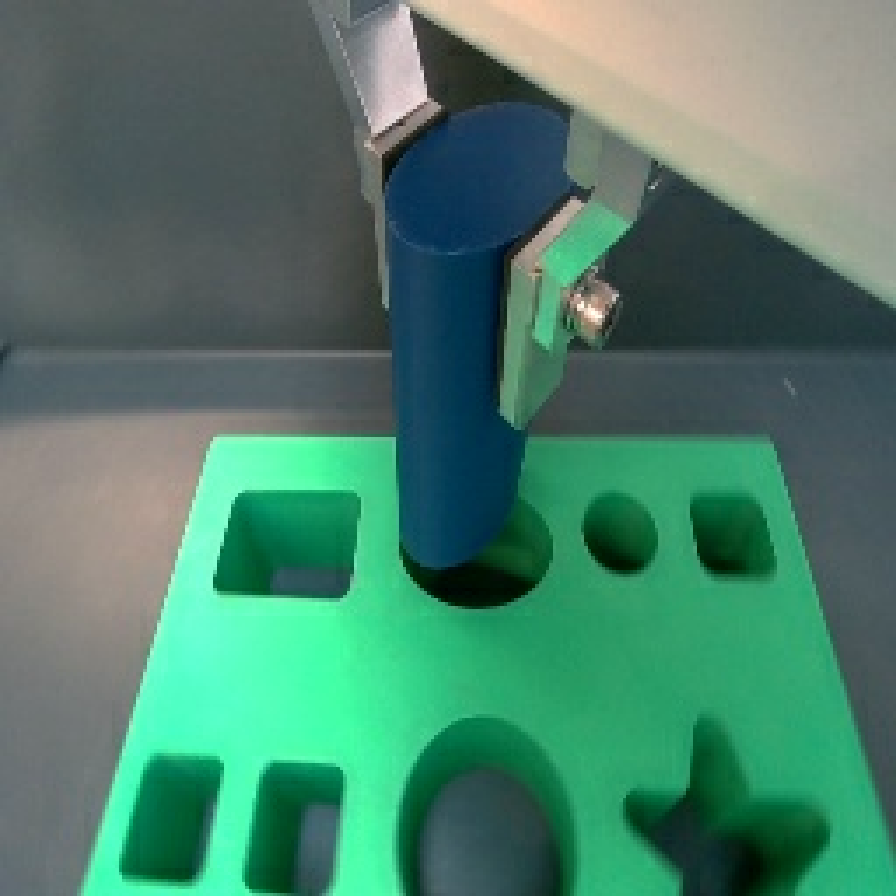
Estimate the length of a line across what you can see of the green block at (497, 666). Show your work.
True size ≈ 22.8 cm
Edges: (148, 666), (834, 666)
Size in pixels = 834 - 148 = 686 px
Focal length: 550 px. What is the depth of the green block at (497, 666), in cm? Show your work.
Depth = focal length · true size / size in pixels = 550 · 22.8 / 686 = 18.3 cm
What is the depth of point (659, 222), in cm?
26.5
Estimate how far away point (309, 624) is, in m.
0.19
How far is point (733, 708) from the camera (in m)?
0.17
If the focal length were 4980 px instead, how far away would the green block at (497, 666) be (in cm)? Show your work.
Depth = focal length · true size / size in pixels = 4980 · 22.8 / 686 = 165.5 cm
